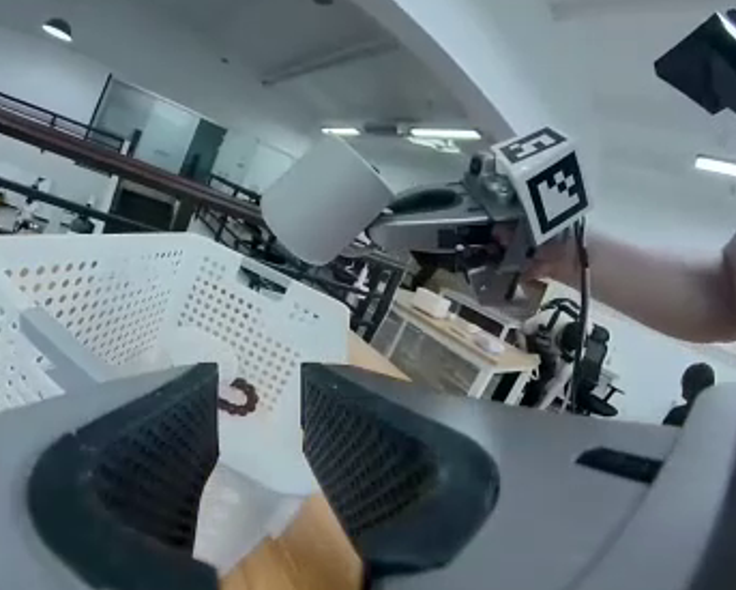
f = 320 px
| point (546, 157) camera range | 248 millimeters. |
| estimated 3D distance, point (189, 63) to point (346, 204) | 6228 millimeters. |
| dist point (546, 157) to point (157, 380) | 295 millimeters. |
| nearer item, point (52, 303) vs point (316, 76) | Point (52, 303). |
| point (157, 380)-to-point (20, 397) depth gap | 41 millimeters. |
